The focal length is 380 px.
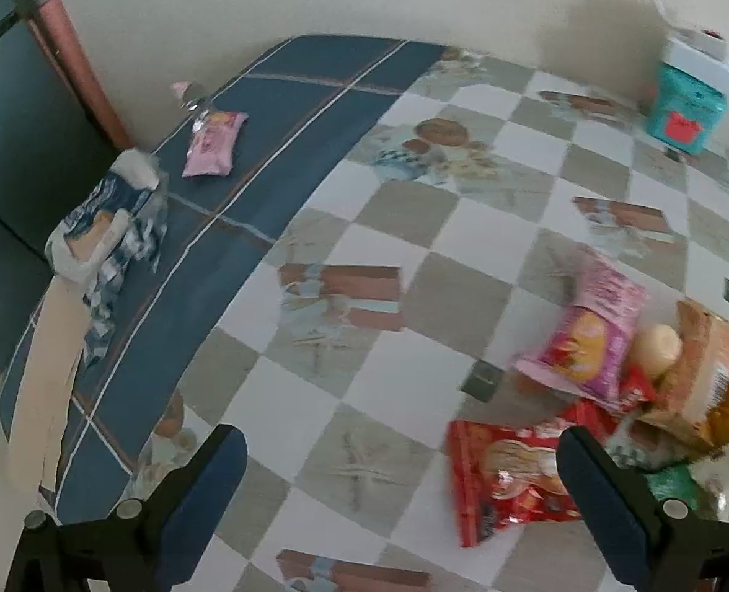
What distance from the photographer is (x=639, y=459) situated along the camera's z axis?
0.577ft

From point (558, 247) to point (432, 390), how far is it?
5.73 inches

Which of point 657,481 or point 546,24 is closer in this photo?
point 657,481

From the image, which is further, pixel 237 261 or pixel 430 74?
pixel 430 74

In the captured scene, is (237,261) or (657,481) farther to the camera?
(237,261)

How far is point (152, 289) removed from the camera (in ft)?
1.00

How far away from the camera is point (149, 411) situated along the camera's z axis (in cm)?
25.0

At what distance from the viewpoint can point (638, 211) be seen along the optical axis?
26.3cm

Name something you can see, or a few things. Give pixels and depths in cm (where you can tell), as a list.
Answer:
- red packet [503, 481]: 16.7 cm
- crumpled bag [106, 227]: 31.5 cm
- white power strip [713, 71]
- small pink packet [211, 144]: 34.4 cm

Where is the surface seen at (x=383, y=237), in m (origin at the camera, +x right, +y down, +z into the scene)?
(0.014, -0.045, 0.287)

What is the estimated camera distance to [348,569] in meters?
0.18

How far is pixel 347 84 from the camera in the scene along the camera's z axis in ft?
1.35

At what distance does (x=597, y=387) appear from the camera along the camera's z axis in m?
0.18

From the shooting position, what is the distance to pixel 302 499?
0.672 ft

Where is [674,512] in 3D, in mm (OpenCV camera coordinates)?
(66, 46, 51)

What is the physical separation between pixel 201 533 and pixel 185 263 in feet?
0.92

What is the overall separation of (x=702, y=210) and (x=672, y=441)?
9.19 inches

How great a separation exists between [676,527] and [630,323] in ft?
0.57
